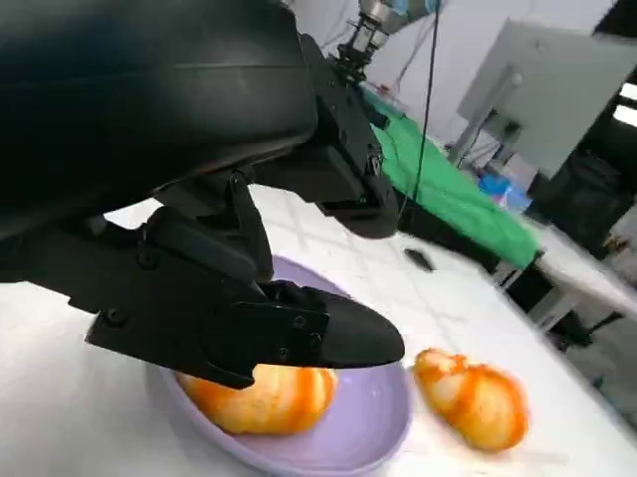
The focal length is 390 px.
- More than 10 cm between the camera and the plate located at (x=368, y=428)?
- Yes.
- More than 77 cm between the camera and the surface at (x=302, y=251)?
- No.
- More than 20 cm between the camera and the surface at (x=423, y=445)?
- Yes.
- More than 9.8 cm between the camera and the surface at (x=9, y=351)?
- Yes.
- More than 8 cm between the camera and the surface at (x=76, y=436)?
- Yes.
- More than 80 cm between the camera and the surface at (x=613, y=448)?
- No.
